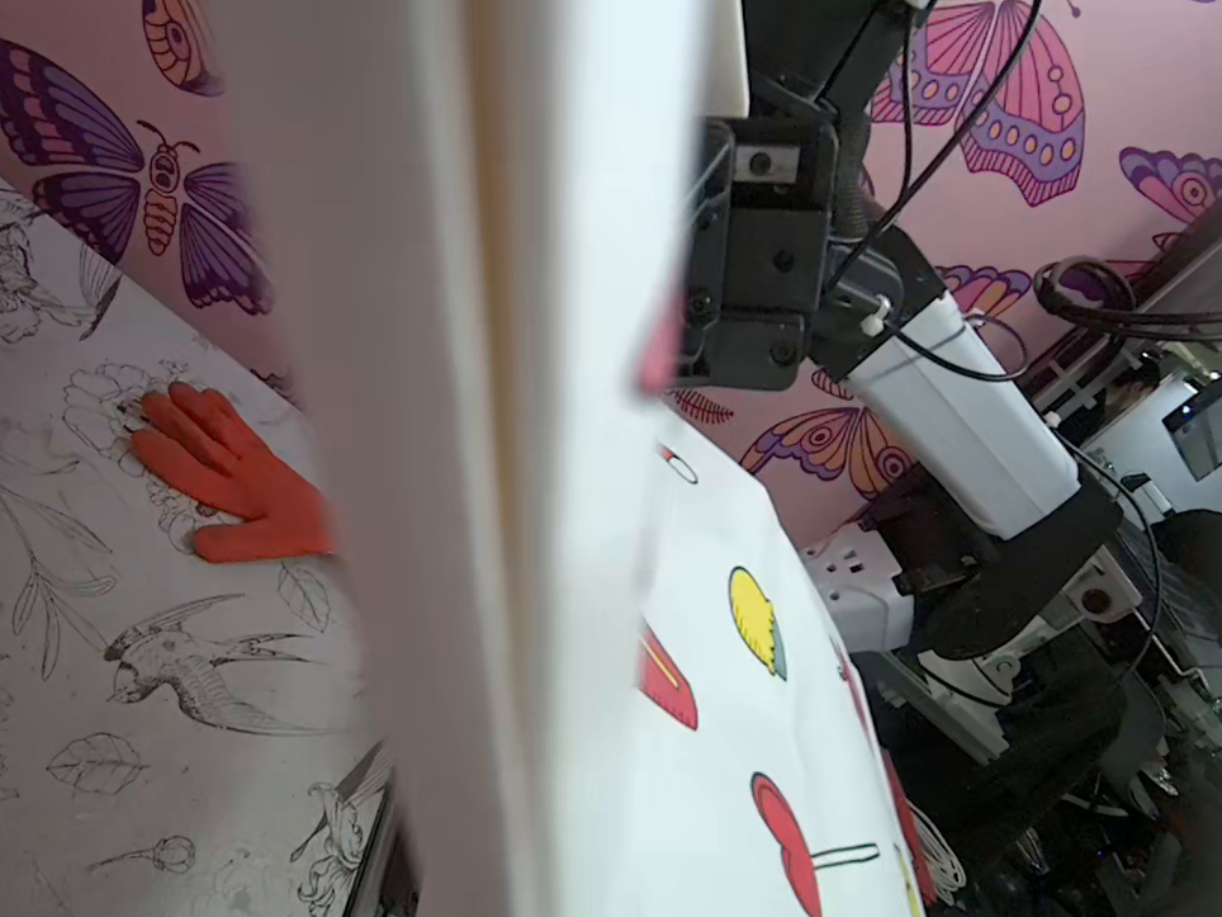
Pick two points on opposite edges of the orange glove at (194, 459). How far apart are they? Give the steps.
Actual span ≈ 15.0 cm
Edge pixels: (141, 405), (292, 557)
Span in the image = √((292 − 141)² + (557 − 405)²) = 214 px
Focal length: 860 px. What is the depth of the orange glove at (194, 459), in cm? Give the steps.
Depth = focal length × actual span ÷ span in the image = 860 × 15.0 ÷ 214 = 60.3 cm
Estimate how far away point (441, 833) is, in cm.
6.6
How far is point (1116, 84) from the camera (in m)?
0.606
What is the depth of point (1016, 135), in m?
0.628
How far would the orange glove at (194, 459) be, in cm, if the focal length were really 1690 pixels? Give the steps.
Depth = focal length × actual span ÷ span in the image = 1690 × 15.0 ÷ 214 = 118.5 cm
